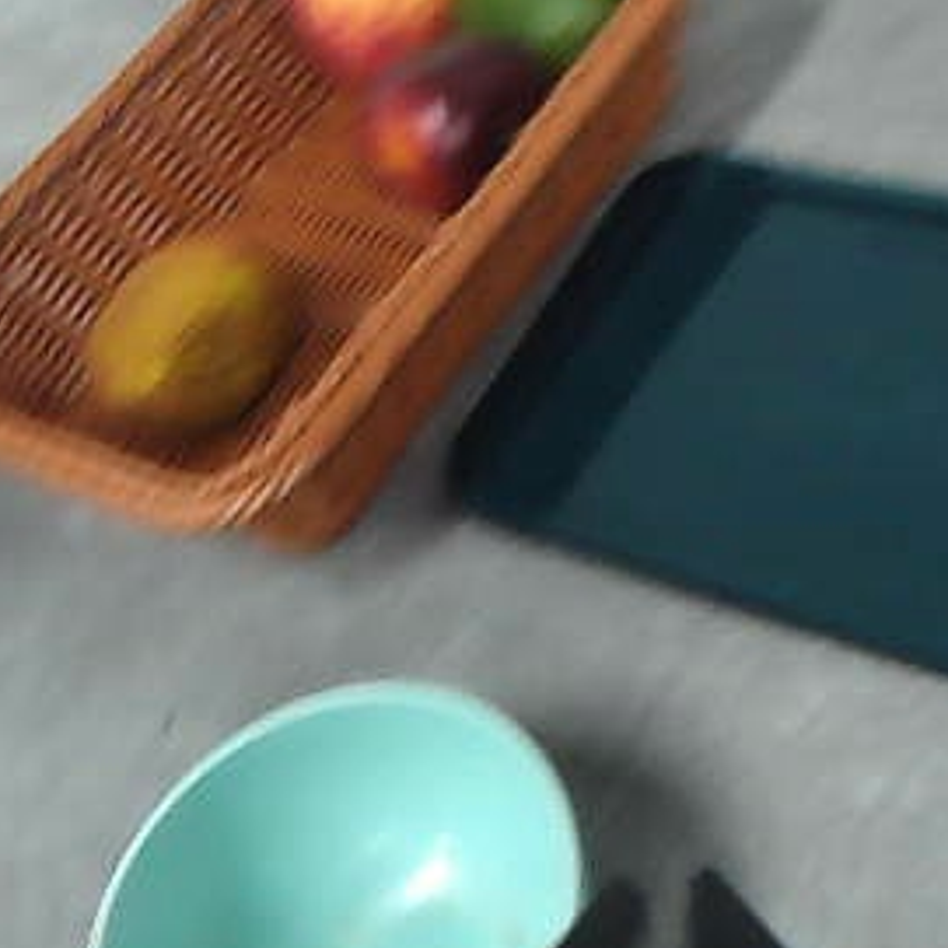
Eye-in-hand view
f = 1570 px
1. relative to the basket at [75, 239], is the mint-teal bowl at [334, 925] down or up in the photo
down
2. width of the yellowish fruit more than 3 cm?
yep
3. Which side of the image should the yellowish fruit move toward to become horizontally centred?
right
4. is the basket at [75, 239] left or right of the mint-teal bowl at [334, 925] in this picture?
left
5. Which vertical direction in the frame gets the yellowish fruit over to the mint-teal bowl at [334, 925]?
down
